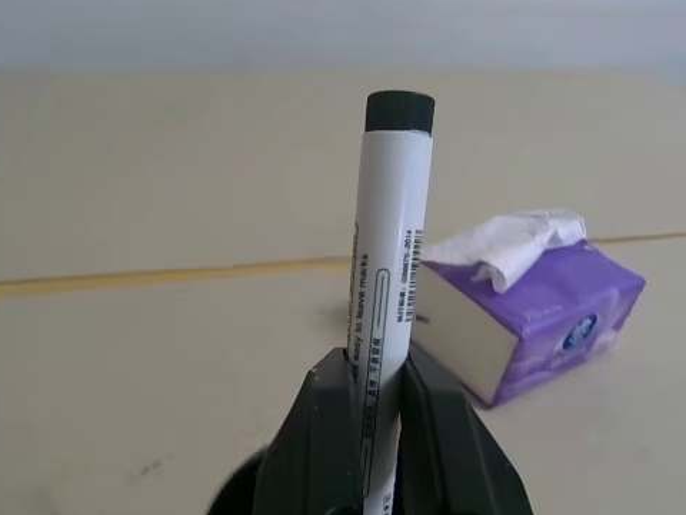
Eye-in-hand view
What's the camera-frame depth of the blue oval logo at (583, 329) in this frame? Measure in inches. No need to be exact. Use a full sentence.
In camera coordinates, the blue oval logo at (583, 329) has a depth of 13 in.
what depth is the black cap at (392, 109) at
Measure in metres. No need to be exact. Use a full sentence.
Relative to the camera, the black cap at (392, 109) sits at a depth of 0.11 m.
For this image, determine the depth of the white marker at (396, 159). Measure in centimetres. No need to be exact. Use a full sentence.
The distance from the camera to the white marker at (396, 159) is 11 cm.
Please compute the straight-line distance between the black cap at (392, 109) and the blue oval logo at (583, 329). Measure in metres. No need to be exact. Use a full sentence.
The distance of the black cap at (392, 109) from the blue oval logo at (583, 329) is about 0.26 m.
